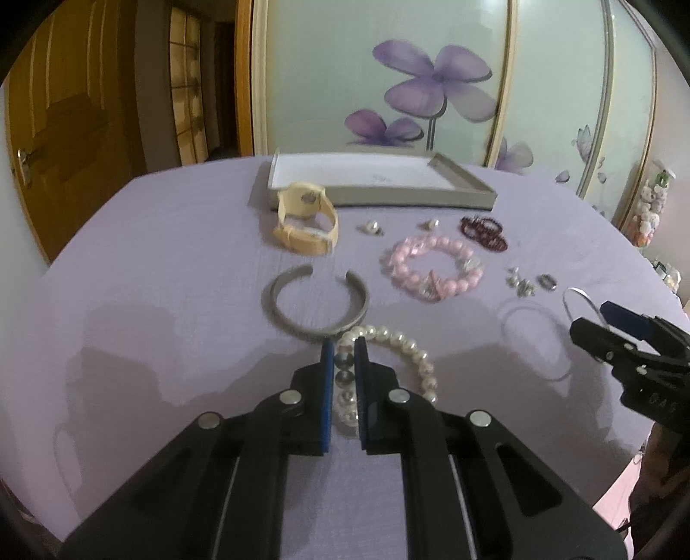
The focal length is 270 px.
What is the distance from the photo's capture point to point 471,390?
13.6cm

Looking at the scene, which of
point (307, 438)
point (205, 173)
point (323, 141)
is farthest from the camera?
point (323, 141)

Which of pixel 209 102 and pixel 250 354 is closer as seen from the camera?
pixel 250 354

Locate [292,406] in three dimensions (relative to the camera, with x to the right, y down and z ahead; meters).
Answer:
(-0.016, 0.038, 0.072)

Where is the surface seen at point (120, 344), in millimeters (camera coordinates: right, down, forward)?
(-163, 46, 137)

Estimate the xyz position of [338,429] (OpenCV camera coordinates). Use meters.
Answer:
(-0.003, 0.075, 0.119)

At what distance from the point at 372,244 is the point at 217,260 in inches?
5.47

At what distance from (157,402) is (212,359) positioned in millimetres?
47

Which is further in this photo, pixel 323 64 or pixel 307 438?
pixel 323 64

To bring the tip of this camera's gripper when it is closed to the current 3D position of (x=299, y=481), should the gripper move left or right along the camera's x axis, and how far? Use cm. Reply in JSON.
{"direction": "left", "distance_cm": 2.1}

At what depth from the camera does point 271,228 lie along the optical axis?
0.822 feet

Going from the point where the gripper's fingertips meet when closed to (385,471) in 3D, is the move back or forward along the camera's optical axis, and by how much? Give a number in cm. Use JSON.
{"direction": "back", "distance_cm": 2.8}

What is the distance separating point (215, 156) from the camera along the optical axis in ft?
9.569

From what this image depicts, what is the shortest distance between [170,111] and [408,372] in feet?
8.959

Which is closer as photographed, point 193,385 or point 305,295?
point 193,385

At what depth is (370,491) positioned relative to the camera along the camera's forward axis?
0.311 feet

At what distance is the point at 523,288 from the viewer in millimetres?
205

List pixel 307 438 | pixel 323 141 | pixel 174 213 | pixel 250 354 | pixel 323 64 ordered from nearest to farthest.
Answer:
1. pixel 307 438
2. pixel 250 354
3. pixel 174 213
4. pixel 323 64
5. pixel 323 141

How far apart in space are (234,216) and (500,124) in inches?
38.08

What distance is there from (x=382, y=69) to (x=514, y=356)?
813 millimetres

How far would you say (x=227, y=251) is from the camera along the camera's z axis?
0.221 m

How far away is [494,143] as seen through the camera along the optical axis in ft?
2.528

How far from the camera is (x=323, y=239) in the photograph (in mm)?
211

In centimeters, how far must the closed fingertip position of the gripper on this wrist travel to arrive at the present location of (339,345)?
2.5

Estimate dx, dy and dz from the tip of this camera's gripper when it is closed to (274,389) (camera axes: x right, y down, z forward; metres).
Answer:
(-0.038, 0.024, 0.002)

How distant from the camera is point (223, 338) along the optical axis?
0.155 metres

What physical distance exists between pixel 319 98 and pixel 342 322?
74.0 cm
